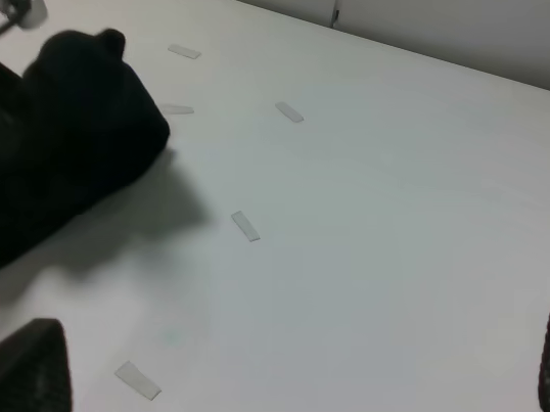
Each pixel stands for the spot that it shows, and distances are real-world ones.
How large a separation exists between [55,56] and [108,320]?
0.166 metres

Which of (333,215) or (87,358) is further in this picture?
(333,215)

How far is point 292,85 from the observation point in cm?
62.1

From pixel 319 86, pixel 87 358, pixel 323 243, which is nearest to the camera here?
pixel 87 358

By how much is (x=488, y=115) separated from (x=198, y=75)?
29.5 cm

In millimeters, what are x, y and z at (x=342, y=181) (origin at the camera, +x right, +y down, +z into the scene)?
(59, -21, 535)

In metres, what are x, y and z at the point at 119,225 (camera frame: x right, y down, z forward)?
(-0.114, 0.014, 0.459)

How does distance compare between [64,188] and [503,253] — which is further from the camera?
[503,253]

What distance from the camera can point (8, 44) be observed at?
602mm

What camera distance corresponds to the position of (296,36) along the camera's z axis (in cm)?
68.3

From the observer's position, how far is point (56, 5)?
0.664 m

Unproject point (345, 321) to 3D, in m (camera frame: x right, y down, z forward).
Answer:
(0.049, 0.081, 0.436)

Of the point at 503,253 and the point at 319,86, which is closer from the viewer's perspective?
the point at 503,253

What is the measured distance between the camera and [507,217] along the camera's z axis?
1.753 feet

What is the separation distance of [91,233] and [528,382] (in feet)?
1.050

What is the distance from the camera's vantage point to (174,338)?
0.403m

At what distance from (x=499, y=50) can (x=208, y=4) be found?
0.327 m

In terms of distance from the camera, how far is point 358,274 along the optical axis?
0.467m

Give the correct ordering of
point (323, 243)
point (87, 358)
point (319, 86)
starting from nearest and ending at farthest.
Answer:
point (87, 358), point (323, 243), point (319, 86)

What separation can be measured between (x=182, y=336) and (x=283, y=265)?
96 millimetres

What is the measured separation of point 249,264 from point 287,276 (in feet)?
0.095

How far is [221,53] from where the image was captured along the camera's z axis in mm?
642

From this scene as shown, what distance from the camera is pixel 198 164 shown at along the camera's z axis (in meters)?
0.520
